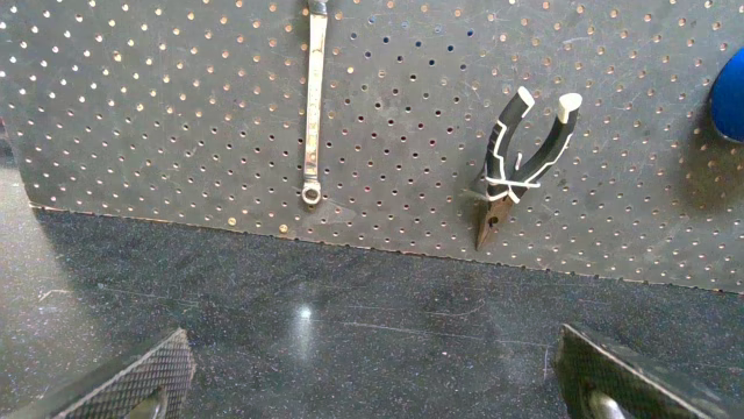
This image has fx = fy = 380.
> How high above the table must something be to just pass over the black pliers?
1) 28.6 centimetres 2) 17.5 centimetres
2
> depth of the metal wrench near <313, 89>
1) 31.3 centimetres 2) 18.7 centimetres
1
